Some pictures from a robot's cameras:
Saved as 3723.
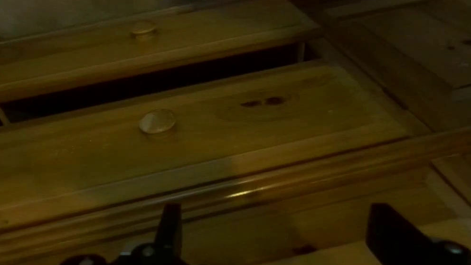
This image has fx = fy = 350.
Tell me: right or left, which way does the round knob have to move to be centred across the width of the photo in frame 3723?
Right
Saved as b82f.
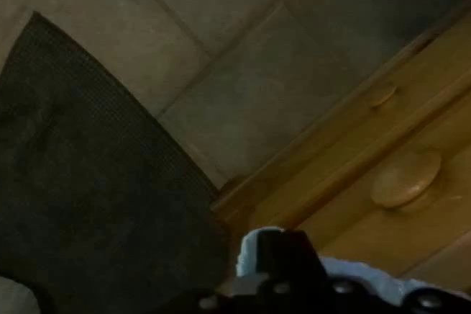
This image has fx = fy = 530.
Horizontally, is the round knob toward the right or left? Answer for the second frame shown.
Right
